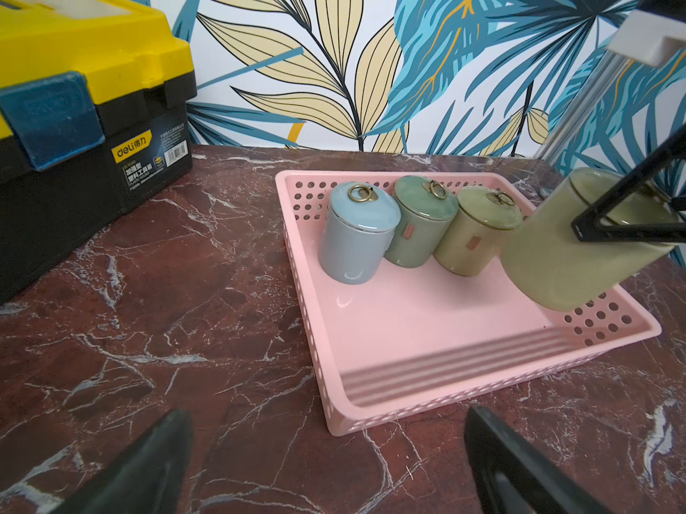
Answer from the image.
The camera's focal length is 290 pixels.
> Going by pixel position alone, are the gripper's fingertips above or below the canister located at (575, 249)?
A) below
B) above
A
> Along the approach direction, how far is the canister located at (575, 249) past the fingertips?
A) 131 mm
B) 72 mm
A
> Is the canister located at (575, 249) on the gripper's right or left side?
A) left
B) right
B
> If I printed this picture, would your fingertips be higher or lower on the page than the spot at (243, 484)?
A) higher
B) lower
A
